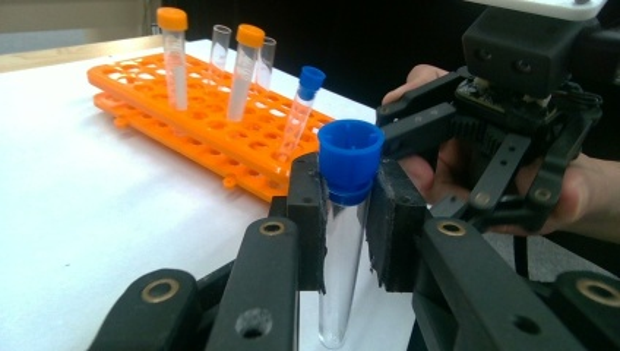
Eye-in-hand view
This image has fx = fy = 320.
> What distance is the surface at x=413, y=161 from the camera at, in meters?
Maybe 0.194 m.
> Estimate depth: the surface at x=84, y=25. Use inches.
Roughly 57.9 in.
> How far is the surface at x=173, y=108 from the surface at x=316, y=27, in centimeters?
Close to 97.5 cm.
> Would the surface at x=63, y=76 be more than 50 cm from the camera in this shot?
no
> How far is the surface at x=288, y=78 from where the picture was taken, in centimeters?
The surface at x=288, y=78 sits about 52.7 cm away.
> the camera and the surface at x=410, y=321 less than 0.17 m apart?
no
